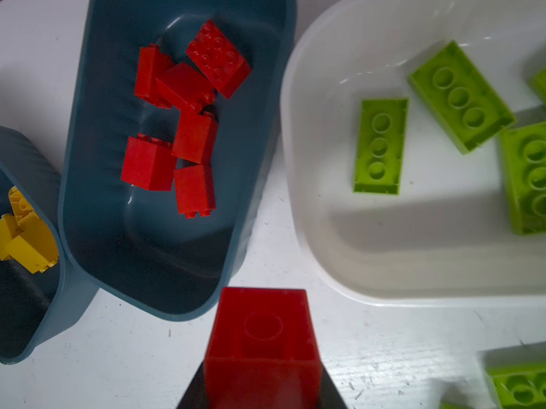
Swinging the camera right or left would put the green brick at (469, 109) closer to the centre of view. Which is it?
Answer: right
Is the horizontal gap from the green brick at (469, 109) to the right edge bigger than half the image width?
Answer: no
For the slowest grab of the green lego at (541, 184), should the gripper parked at the left or right edge of the picture be used?
Answer: left
